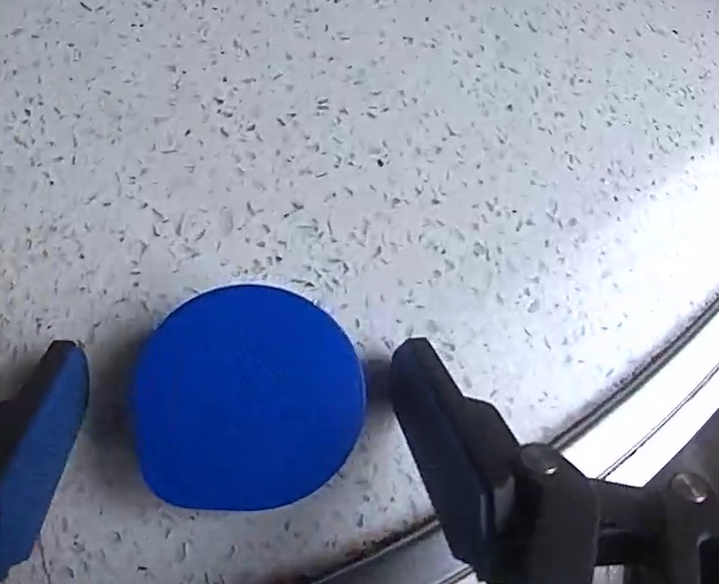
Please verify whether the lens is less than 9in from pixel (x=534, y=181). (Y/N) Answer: Y
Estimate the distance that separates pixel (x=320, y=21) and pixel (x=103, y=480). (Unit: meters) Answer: 0.134m
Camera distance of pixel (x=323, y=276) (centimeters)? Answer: 12.5cm
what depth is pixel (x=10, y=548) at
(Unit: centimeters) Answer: 6.2cm
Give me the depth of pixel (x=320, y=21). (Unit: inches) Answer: 5.7in
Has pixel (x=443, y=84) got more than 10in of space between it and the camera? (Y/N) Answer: N
